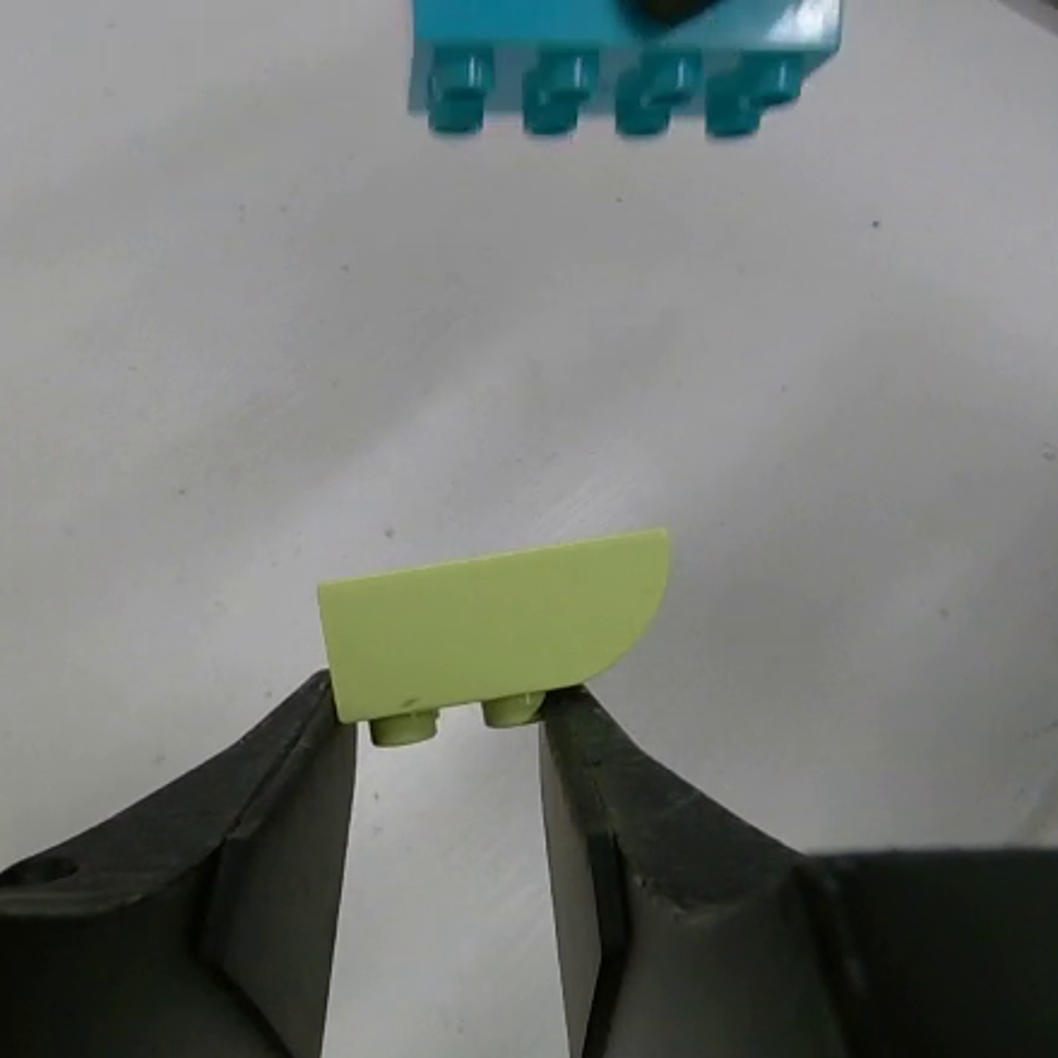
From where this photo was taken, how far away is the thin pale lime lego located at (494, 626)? That's 4.8 in.
